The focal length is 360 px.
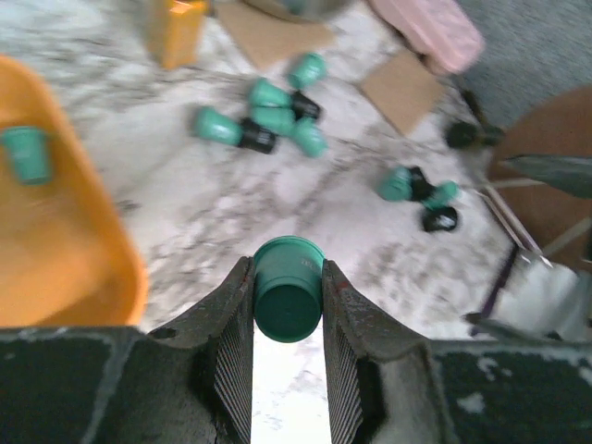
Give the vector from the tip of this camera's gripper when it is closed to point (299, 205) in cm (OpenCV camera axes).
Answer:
(1.0, -3.8, 26.4)

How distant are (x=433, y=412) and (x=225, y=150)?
38.7 centimetres

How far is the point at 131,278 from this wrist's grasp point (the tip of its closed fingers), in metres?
0.177

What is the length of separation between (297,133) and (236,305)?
34.3 centimetres

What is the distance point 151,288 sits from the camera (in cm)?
32.1

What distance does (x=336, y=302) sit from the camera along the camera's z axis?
0.098 meters

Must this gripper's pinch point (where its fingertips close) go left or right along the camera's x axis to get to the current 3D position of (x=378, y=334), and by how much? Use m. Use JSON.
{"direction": "right", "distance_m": 0.023}

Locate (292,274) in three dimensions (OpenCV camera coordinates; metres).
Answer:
(-0.001, 0.018, 0.128)

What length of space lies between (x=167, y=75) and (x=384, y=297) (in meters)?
0.350

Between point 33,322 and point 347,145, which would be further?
point 347,145

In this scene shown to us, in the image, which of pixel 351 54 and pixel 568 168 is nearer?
pixel 568 168

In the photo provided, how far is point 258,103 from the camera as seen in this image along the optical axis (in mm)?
408

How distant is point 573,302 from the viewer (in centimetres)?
57.2

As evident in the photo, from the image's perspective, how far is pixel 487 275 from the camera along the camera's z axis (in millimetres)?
510

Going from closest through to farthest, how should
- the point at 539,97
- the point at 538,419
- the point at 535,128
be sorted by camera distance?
the point at 538,419 → the point at 535,128 → the point at 539,97

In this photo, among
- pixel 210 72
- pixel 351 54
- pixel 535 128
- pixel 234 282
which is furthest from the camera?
pixel 351 54

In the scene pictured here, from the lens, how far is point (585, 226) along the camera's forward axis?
1.487ft

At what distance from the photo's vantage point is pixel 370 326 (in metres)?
0.080

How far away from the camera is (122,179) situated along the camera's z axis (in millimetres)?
340

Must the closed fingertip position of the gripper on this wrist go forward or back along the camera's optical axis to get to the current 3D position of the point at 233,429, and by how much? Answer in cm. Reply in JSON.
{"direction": "back", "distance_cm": 6.6}

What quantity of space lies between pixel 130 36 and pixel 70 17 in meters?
0.057

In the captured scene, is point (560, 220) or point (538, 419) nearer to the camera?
point (538, 419)

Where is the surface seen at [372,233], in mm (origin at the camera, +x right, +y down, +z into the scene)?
(94, 13, 445)

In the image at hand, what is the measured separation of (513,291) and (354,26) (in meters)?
0.465

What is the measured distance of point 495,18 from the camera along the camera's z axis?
60.7cm

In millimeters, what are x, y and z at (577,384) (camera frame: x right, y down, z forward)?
(25, 14, 31)

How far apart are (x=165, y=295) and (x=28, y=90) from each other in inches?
7.77
